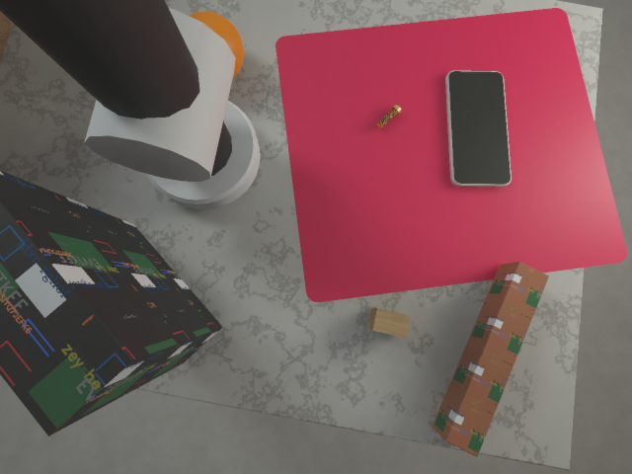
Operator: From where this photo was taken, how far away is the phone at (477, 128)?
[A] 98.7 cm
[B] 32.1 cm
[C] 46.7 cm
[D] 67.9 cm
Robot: C
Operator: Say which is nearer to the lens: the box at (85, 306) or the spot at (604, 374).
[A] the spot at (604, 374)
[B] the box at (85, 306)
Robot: B
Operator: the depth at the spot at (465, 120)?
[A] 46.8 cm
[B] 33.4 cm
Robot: A
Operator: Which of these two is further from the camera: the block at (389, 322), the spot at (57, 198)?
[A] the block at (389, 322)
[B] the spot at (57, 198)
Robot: A
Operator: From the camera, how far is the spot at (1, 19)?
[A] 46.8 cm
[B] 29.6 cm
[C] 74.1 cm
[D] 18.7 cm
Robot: A
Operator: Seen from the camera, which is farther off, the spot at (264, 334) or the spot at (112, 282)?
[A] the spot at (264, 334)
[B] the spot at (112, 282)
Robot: A
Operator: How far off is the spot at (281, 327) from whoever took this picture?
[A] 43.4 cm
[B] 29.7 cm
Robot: A
